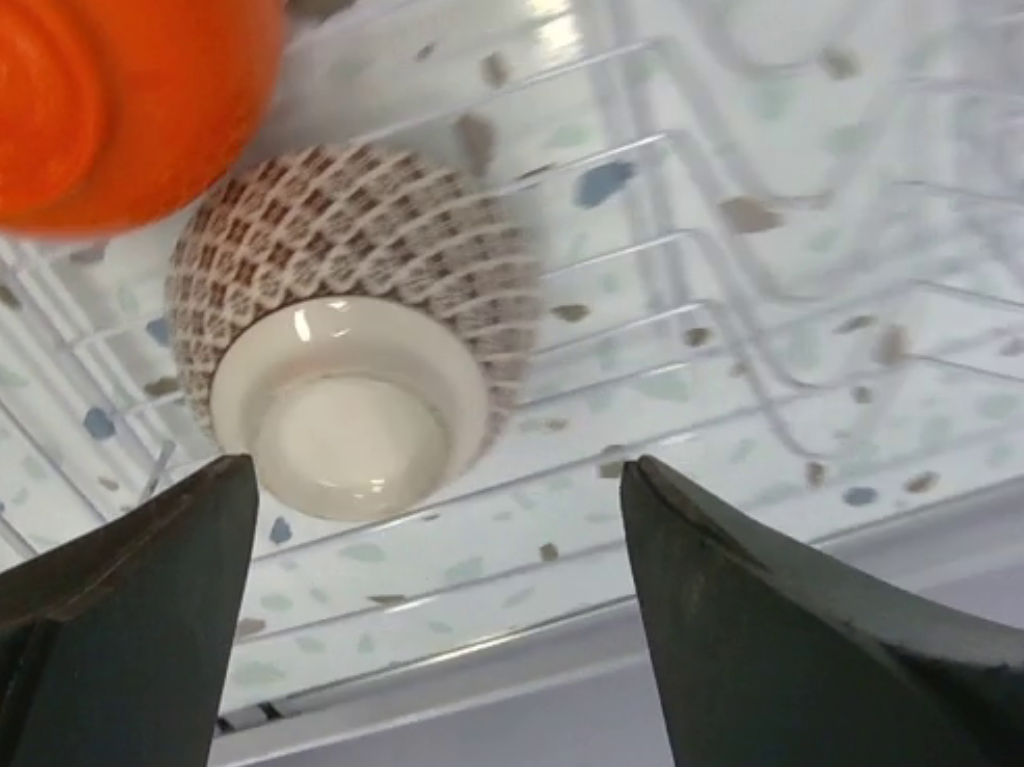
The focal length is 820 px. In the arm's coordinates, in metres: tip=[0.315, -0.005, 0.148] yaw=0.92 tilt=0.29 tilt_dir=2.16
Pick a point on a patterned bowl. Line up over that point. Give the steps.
Patterned bowl: at (349, 217)
Spot straight below the gripper: (410, 286)
Offset right in the image ~ -0.014 m
Offset up in the image ~ 0.012 m
Image right, in the arm's axes = (cos(yaw), sin(yaw)) = (cos(0.92), sin(0.92)) = (0.606, 0.796)
Image up, in the arm's axes = (-sin(yaw), cos(yaw)) = (-0.796, 0.606)
Move = offset right * image right + offset up * image up = -0.014 * (0.606, 0.796) + 0.012 * (-0.796, 0.606) = (-0.018, -0.004) m
Goal = tip + move = (0.315, -0.005) + (-0.018, -0.004) = (0.297, -0.009) m
Distance to move = sqrt((-0.018)**2 + (-0.004)**2) = 0.018 m
Already lined up (within 0.02 m)? 0.018 < 0.02, so yes
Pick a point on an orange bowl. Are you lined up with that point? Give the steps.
Orange bowl: at (44, 40)
Spot straight below the gripper: (410, 286)
Offset right in the image ~ -0.067 m
Offset up in the image ~ 0.066 m
Image right, in the arm's axes = (cos(yaw), sin(yaw)) = (cos(0.92), sin(0.92)) = (0.606, 0.796)
Image up, in the arm's axes = (-sin(yaw), cos(yaw)) = (-0.796, 0.606)
Move = offset right * image right + offset up * image up = -0.067 * (0.606, 0.796) + 0.066 * (-0.796, 0.606) = (-0.093, -0.013) m
Goal = tip + move = (0.315, -0.005) + (-0.093, -0.013) = (0.222, -0.018) m
Distance to move = sqrt((-0.093)**2 + (-0.013)**2) = 0.094 m
Lined up (within 0.02 m)? 0.094 >= 0.02, so no
